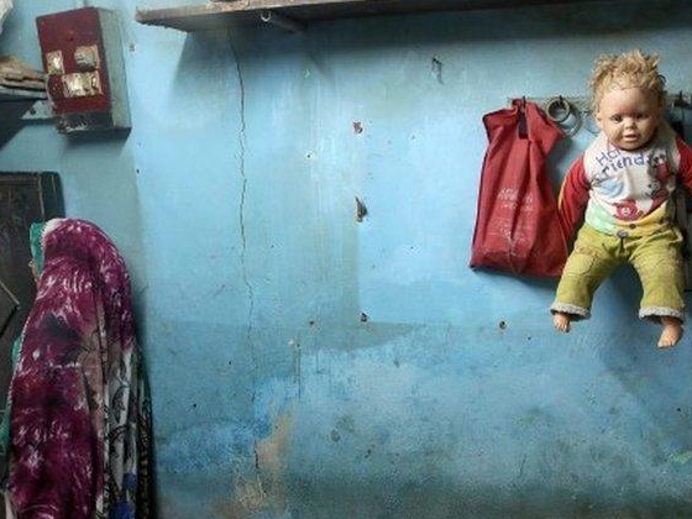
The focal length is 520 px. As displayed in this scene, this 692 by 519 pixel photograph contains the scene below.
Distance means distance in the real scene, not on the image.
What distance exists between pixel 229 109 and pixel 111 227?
2.13 ft

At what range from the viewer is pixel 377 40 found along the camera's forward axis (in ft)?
5.09

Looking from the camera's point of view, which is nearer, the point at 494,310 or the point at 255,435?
the point at 494,310

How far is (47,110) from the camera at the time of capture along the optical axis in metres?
1.98

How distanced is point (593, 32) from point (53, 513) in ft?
7.24

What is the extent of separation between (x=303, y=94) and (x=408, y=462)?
4.28 feet

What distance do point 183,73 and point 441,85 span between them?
88 centimetres

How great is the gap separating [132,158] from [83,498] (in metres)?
1.14

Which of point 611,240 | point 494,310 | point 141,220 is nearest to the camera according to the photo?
point 611,240

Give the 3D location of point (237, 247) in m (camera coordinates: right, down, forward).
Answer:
(-0.37, -0.05, 1.87)

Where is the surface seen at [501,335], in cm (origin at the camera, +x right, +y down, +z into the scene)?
(51, 24, 163)

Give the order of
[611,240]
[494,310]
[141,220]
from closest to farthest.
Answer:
1. [611,240]
2. [494,310]
3. [141,220]

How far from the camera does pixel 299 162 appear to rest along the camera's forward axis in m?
1.73

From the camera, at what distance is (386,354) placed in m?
1.78

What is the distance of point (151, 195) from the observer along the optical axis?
1.93 meters

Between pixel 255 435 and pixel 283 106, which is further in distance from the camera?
pixel 255 435

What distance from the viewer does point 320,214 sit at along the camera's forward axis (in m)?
1.75

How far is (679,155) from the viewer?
1204 mm

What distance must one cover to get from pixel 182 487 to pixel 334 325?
95 centimetres

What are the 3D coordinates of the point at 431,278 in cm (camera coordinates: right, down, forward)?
(29, 6, 166)

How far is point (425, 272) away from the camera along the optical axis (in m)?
1.66

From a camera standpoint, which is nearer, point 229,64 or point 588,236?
point 588,236

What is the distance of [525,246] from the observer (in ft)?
4.60
